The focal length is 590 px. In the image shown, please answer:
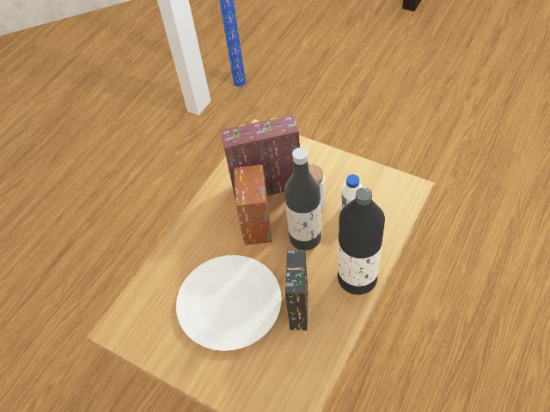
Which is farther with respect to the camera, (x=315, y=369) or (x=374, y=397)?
(x=374, y=397)

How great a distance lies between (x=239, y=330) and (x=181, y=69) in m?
1.558

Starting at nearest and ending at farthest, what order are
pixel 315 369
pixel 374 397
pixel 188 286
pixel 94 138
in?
pixel 315 369 → pixel 188 286 → pixel 374 397 → pixel 94 138

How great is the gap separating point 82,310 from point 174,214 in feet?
1.699

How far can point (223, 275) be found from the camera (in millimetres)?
1350

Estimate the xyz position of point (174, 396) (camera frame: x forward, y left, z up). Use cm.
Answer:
(196.5, 33.7, -63.7)

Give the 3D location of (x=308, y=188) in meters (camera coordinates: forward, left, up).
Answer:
(1.215, -0.070, 0.036)

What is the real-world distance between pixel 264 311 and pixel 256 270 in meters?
0.102

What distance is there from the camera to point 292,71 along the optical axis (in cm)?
286.7

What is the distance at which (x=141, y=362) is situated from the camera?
1.246 meters

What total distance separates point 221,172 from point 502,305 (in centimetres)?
116.2

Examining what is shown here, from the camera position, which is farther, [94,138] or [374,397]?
[94,138]

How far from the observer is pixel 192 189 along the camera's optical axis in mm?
2482

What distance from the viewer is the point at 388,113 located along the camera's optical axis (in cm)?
265.5

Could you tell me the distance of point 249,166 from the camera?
133.3cm

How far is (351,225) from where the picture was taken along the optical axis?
3.648 feet

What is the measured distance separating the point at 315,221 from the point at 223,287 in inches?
10.14

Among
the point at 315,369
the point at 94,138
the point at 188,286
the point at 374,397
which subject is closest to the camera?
the point at 315,369

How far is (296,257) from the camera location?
117.3cm

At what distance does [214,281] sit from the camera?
1.344m

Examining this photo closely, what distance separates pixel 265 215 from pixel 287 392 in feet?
1.242

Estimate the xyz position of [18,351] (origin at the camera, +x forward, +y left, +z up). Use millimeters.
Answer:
(2104, 916, -520)
